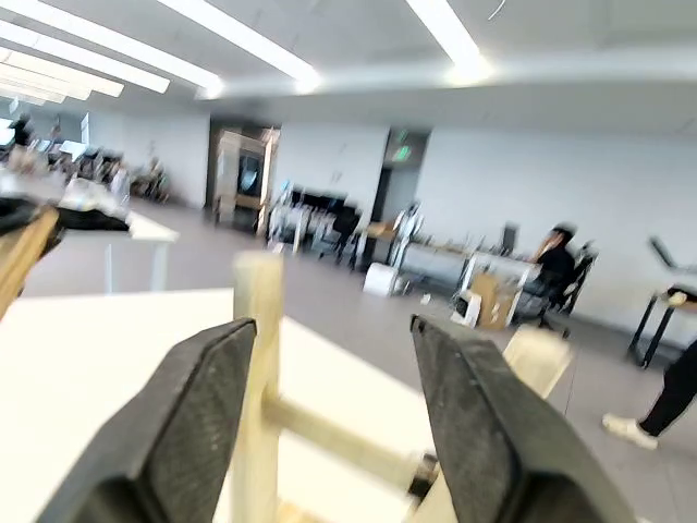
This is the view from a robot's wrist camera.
I want to know how far pixel 169,396 is from the camera. In centimeters, please. Tell me briefly.
Answer: Roughly 6.2 cm.
how far away is pixel 435,324 from the camera in this shot
In centimeters, please. Answer in a sentence.
Answer: I'd say 8.4 cm.
Range to pixel 492,355 (centimeters)? Tell me briefly.
Answer: 7.0 cm, roughly.
Estimate the true distance between pixel 492,355 and pixel 459,414. In centimeters, please. Tell me briefly.
Answer: 1.4 cm or so.
Answer this for the image: pixel 251,337 closer to the camera than pixel 459,414? Reply YES or NO.
Answer: NO
Please report the distance between the lens and pixel 242,498. In centimeters, please. Tell me briefly.
Answer: Roughly 19.8 cm.
